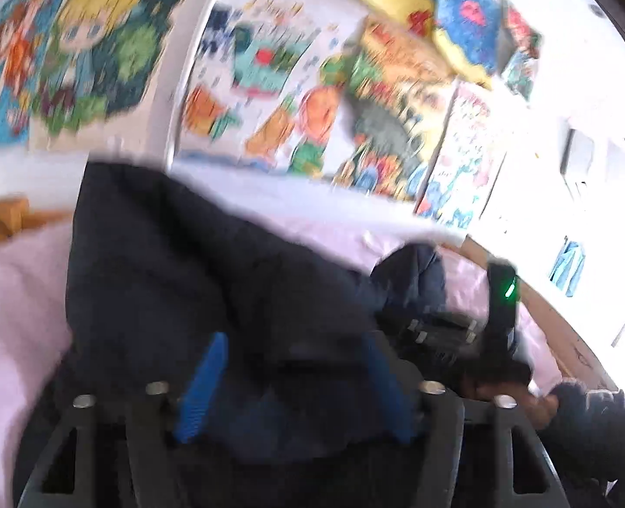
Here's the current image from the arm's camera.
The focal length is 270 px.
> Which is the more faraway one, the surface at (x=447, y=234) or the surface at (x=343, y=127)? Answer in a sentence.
The surface at (x=447, y=234) is the farther one.
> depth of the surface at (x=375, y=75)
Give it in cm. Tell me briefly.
Maybe 41.4 cm.
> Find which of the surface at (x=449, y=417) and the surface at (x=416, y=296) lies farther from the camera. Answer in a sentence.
The surface at (x=416, y=296) is the more distant one.
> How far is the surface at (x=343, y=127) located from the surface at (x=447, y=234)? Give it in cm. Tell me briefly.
approx 44.6 cm
